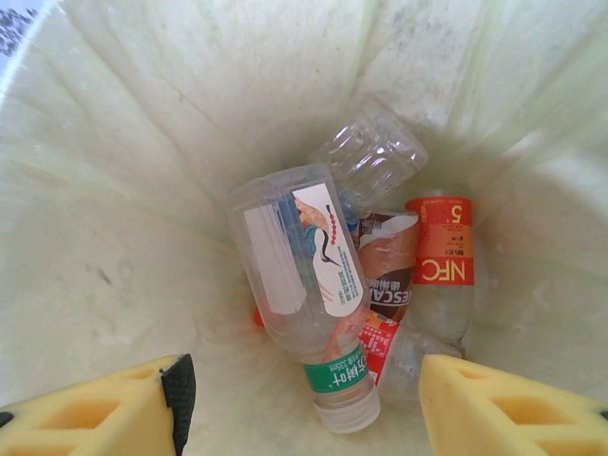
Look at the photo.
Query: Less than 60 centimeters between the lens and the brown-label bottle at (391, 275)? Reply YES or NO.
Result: YES
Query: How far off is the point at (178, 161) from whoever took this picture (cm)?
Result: That's 19.8 centimeters.
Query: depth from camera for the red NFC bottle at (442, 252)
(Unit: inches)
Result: Roughly 12.3 inches.
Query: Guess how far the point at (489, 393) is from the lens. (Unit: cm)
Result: Roughly 7.0 centimeters.
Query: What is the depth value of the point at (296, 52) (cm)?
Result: That's 20.2 centimeters.
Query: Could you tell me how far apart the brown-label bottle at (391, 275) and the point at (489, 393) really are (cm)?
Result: Somewhere around 23.3 centimeters.
